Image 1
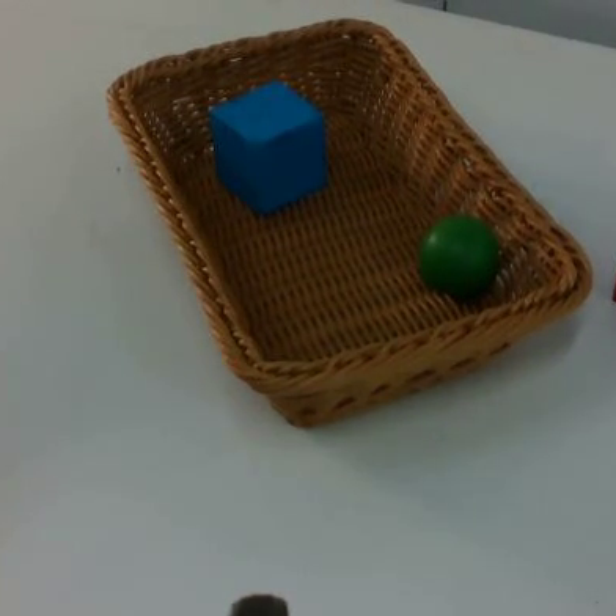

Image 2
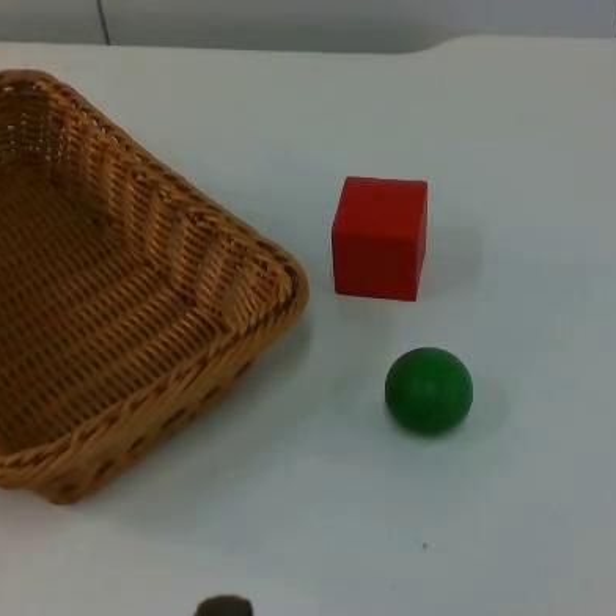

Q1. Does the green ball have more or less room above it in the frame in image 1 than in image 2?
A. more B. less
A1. B.

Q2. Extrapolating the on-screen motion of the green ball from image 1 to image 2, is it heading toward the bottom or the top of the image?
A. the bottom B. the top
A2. A.

